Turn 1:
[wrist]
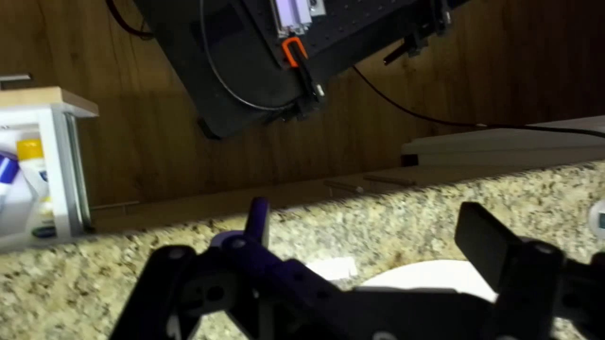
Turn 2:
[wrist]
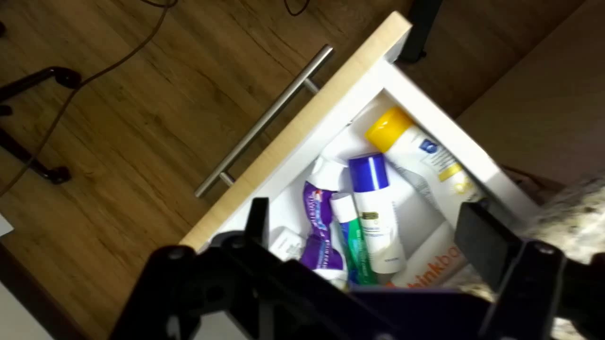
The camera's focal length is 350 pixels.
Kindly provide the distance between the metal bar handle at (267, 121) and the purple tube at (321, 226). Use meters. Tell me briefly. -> My estimate is 0.13 m.
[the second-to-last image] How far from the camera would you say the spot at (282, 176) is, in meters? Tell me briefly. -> Estimated at 1.31 m.
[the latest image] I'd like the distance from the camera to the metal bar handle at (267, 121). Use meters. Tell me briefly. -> Roughly 0.33 m.
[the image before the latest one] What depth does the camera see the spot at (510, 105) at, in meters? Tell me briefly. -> Somewhere near 1.50 m.
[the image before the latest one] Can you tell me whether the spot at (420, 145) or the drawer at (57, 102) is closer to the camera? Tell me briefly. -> The drawer at (57, 102) is the nearer one.
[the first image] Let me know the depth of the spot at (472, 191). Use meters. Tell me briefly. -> The depth is 0.47 m.
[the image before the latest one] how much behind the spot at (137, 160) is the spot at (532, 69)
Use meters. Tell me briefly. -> Something like 0.32 m.
